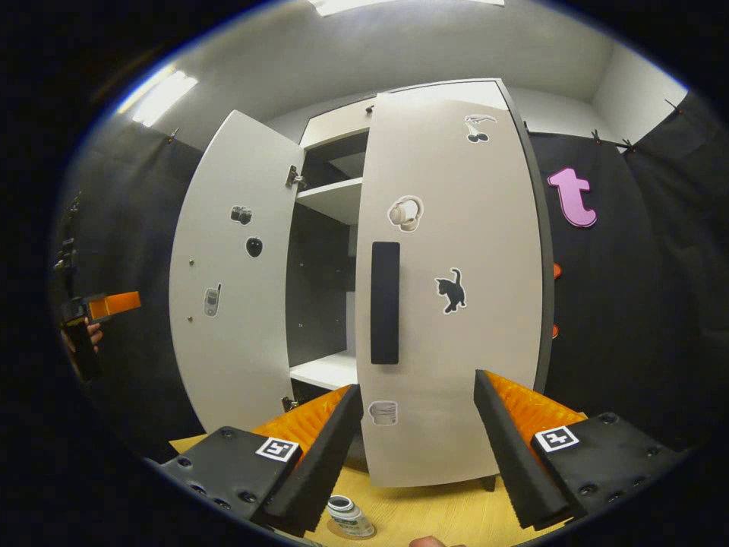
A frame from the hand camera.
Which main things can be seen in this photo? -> In view are a white cabinet with an open door, some stickers, a long black handle, dark curtains, a ceiling light, a small container and a gripper.
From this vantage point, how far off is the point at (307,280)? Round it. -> 0.64 m.
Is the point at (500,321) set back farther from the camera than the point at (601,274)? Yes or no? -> No.
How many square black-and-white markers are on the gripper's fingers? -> There are two square markers on the gripper's fingers.
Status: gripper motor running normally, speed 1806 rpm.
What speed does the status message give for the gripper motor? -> The gripper motor speed is 1806 rpm.
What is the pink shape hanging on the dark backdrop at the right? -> It is a lowercase letter t.
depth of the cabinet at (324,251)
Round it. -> 0.70 m.
